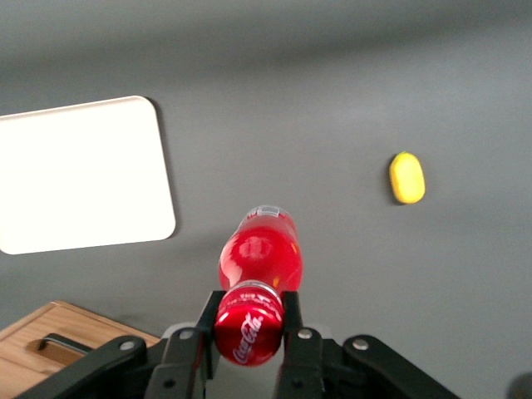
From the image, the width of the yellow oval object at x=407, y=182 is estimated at 5.1 cm.
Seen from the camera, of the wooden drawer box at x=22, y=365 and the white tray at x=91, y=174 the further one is the white tray.
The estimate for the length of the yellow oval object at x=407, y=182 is 8.7 cm.
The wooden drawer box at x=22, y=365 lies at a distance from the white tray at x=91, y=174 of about 32.3 cm.
